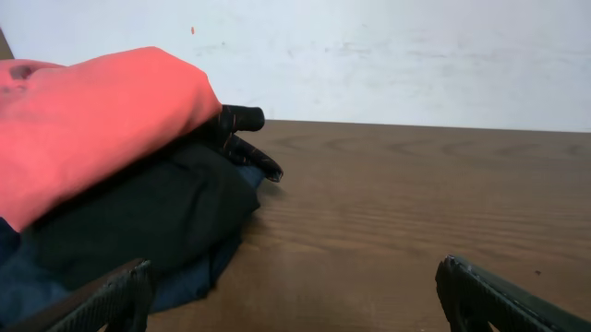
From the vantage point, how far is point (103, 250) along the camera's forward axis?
194mm

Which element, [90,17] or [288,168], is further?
[90,17]

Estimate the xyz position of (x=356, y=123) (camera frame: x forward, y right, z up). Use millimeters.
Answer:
(615, 121, 89)

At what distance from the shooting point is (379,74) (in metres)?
0.570

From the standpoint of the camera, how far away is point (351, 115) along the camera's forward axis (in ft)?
2.013

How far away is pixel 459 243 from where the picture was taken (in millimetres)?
336

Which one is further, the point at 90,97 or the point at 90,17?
the point at 90,17

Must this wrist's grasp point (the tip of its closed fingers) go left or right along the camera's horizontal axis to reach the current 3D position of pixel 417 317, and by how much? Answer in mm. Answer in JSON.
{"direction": "right", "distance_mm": 106}

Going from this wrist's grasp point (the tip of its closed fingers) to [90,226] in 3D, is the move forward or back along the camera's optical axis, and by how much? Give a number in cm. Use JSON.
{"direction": "forward", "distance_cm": 9.8}

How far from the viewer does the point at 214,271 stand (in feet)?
0.909

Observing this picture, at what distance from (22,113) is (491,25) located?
65.2 cm

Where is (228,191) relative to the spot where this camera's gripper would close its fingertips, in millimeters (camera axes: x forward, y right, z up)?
(149, -55, 13)

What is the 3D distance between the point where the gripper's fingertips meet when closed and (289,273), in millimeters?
212

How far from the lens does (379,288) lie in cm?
28.4

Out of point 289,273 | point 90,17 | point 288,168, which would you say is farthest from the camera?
point 90,17

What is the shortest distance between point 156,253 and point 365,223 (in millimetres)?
234

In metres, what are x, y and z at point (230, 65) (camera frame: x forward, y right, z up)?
(0.566, -0.128, 0.192)

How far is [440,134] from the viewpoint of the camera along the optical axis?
1.910 feet

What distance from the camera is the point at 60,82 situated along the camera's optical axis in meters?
0.223

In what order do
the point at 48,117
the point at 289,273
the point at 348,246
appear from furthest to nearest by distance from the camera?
the point at 348,246, the point at 289,273, the point at 48,117

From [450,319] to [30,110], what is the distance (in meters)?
0.262

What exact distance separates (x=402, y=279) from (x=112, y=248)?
25.1 cm

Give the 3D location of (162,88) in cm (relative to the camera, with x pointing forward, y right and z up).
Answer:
(22.4, -10.1, 5.9)

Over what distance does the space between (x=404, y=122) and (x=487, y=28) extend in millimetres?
213

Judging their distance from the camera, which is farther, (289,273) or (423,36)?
(423,36)

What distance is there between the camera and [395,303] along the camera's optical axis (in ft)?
0.886

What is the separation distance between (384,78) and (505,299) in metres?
0.556
